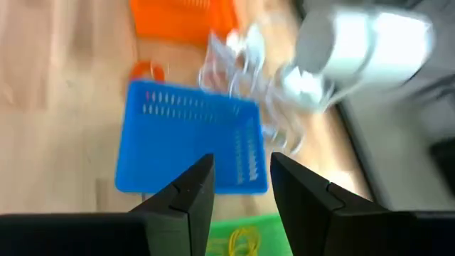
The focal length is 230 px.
which way do i move the gripper sideways to get away from the blue basket at [185, 123]?
right
Which horizontal way, in image terms, does the red-orange basket at [178, 20] need to be moved to align with the gripper?
right
Judging by the image, which way, down or up, should the blue basket at [185, 123] go to reach the red-orange basket at [178, 20]?
up
